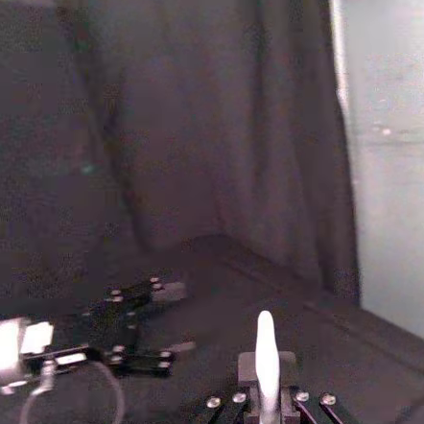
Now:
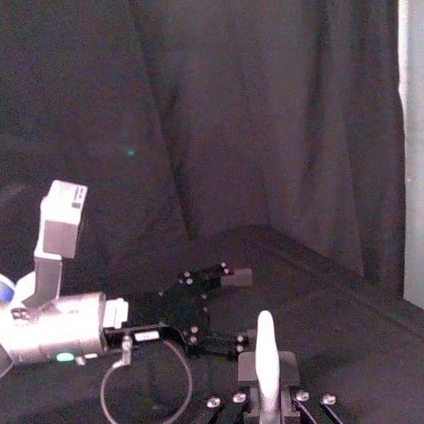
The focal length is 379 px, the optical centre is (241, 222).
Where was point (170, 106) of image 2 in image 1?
[112, 119]
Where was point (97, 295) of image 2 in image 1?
[16, 321]
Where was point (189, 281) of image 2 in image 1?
[118, 299]
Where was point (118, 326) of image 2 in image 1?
[38, 351]
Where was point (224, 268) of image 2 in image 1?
[156, 282]
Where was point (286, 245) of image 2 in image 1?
[238, 253]
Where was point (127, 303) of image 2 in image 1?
[51, 326]
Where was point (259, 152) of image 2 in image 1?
[208, 161]
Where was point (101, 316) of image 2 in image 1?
[20, 342]
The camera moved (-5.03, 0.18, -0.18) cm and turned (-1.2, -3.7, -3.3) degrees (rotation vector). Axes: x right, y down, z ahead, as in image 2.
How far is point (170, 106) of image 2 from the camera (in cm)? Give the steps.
Same point in image 1: (112, 119)
Lens distortion: small
With the camera's turn undone = (112, 119) rotated by (1.2, 3.7, 3.3) degrees = (144, 106)
Shift in x = 144 − 170 = -26 px
Pixels from centre = 144 − 241 = -97 px
Depth = (focal length × move right − pixels from centre × move ahead) / shift = (379 × (-5.03) − (-97) × (-0.18)) / (-26) = (-1906.37 − 17.46) / (-26) = -1923.83 / (-26) = 74.0 cm
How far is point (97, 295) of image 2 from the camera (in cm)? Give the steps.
Same point in image 1: (16, 321)
Lens distortion: small
With the camera's turn undone = (16, 321) rotated by (1.2, 3.7, 3.3) degrees = (44, 297)
Shift in x = 44 − 97 = -53 px
Pixels from centre = 44 − 241 = -197 px
Depth = (focal length × move right − pixels from centre × move ahead) / shift = (379 × (-5.03) − (-197) × (-0.18)) / (-53) = (-1906.37 − 35.46) / (-53) = -1941.83 / (-53) = 36.6 cm
